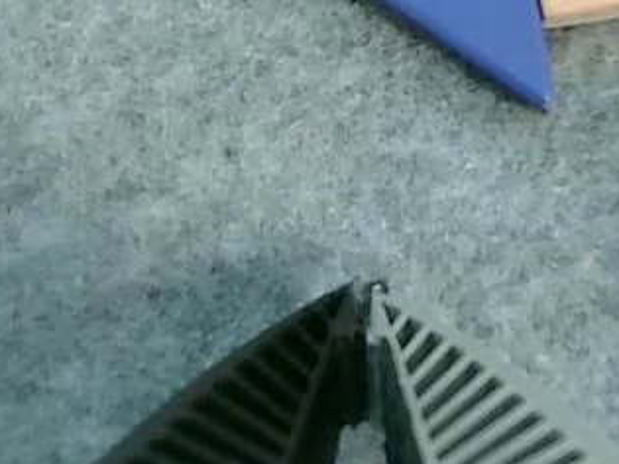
Query: How far off is pixel <321, 174> from whoever took this picture?
Result: 136 mm
Query: How far into the scene is pixel <488, 58>, counting from the camera?
Result: 122 mm
Query: Depth comparison between pixel <504, 301> and pixel <244, 423>: which is farther?
Result: pixel <504, 301>
